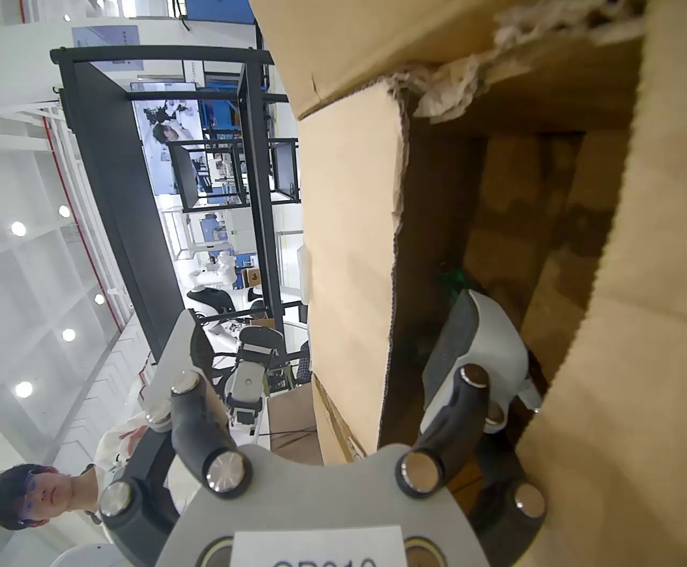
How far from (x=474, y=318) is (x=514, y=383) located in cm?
2.1

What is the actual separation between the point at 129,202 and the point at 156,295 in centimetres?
24.9

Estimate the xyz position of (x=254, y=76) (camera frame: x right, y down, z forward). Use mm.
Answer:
(-156, -420, 506)

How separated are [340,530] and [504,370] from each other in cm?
6.0

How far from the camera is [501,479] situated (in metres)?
0.076

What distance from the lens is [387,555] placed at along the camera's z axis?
0.049 m

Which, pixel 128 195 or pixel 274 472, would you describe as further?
pixel 128 195

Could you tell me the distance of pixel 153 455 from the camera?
72 millimetres

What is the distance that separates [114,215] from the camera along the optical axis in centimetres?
54.6

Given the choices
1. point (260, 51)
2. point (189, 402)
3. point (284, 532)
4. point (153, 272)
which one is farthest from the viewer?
point (153, 272)

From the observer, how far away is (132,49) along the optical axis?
17.09 inches

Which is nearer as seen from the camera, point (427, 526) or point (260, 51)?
point (427, 526)

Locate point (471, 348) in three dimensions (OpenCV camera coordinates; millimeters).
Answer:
(42, 20, 77)

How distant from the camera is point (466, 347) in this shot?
7.9cm

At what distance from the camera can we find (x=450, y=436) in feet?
0.208

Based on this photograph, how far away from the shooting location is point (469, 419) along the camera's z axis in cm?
6.6

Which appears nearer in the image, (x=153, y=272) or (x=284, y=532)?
(x=284, y=532)

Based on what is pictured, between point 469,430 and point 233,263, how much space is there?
165.8 centimetres

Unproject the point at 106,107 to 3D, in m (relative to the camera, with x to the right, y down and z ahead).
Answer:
(-0.513, -0.404, 0.555)

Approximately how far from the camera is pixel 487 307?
0.085 meters

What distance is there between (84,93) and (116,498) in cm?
71.8

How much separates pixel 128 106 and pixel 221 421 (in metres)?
0.964

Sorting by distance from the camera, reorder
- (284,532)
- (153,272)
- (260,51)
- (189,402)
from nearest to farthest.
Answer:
(284,532)
(189,402)
(260,51)
(153,272)
